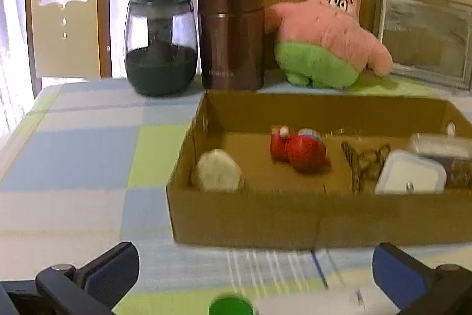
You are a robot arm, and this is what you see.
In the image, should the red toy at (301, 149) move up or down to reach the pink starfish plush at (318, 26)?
Up.
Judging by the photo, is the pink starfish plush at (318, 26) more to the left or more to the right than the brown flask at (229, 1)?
Right.
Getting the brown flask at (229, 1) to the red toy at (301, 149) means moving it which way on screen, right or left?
Right.
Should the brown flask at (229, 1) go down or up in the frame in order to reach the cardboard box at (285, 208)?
Down.
